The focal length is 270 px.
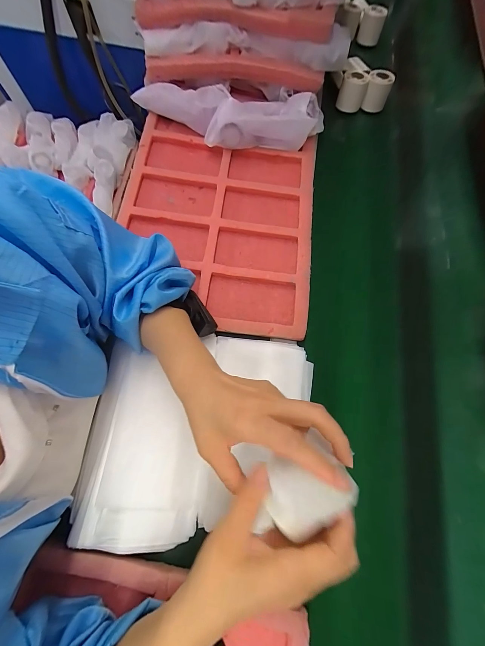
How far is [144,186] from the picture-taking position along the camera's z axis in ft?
1.65

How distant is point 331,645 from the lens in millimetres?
348

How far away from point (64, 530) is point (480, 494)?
1.823ft

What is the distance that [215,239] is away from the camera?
1.571 ft

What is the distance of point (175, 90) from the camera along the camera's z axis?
0.51m

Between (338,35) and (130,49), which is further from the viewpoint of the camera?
(130,49)

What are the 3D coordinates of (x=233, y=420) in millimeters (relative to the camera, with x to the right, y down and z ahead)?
(-7, 79, 222)

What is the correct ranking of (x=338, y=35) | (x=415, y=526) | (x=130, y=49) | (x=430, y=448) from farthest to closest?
(x=130, y=49), (x=338, y=35), (x=430, y=448), (x=415, y=526)

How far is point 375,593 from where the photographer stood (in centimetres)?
37.0

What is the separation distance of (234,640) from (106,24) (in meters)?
1.21

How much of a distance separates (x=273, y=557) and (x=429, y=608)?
1.060ft

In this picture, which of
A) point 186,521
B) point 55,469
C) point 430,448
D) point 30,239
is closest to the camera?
point 30,239

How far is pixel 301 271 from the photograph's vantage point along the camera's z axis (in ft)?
1.49

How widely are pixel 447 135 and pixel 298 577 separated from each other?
1.21 metres

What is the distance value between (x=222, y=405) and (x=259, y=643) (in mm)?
303

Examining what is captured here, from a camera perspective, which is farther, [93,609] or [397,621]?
[397,621]

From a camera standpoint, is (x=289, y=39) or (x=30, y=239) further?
(x=289, y=39)

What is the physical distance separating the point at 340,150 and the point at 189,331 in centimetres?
58.0

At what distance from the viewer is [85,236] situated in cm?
26.6

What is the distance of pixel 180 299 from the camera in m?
0.36

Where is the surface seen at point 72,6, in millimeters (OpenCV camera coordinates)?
(-412, -766, 663)

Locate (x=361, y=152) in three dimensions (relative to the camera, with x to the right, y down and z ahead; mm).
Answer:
(267, -384, 616)

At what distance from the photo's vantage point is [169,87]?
19.89 inches
